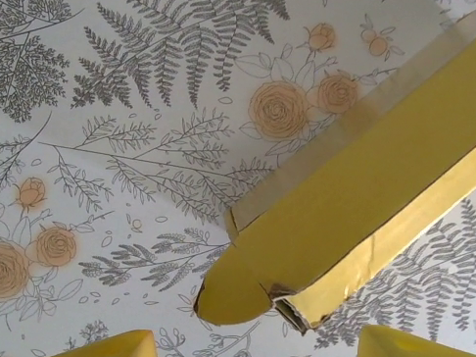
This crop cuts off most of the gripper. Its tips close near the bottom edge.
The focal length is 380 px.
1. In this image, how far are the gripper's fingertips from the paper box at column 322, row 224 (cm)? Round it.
4 cm
